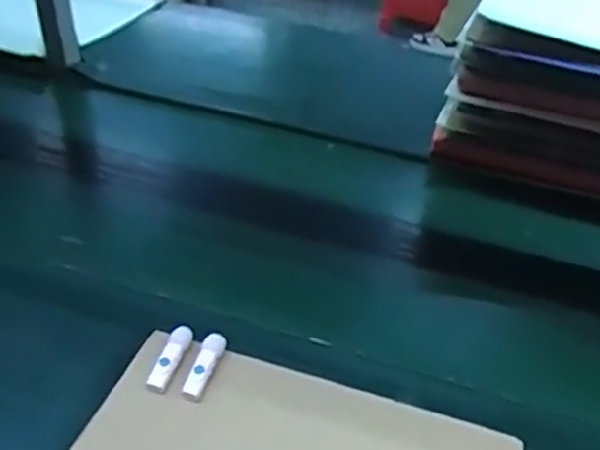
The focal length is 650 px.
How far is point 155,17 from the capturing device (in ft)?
4.269

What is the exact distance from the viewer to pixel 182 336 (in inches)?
23.77

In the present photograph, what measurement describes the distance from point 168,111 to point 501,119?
0.549 meters

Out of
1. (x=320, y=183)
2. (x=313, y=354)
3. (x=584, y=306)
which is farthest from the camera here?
(x=320, y=183)

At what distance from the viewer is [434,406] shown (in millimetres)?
581

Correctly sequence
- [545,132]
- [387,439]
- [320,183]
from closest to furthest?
[387,439]
[545,132]
[320,183]

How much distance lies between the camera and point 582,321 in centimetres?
76.3

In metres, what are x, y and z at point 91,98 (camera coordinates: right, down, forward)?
(-0.334, -0.203, 1.052)

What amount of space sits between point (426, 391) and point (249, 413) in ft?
0.540

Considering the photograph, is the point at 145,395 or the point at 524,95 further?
the point at 524,95

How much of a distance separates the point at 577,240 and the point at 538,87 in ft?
0.773

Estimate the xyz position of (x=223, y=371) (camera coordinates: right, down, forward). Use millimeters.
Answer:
(-69, 133, 590)

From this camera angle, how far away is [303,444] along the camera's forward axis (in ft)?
1.738

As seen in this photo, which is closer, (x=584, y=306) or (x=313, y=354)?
(x=313, y=354)

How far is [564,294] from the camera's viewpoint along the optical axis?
2.589 ft

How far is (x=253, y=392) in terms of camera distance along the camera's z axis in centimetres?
57.4

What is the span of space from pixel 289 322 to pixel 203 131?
0.448 meters

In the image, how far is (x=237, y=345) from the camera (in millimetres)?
619

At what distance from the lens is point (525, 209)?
930 mm

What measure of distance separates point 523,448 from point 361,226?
62.8cm

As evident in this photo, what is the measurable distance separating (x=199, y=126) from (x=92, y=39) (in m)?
0.264

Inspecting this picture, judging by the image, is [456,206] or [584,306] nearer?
[584,306]

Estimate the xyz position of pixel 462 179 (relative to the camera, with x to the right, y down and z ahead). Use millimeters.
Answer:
(234, -66, 924)
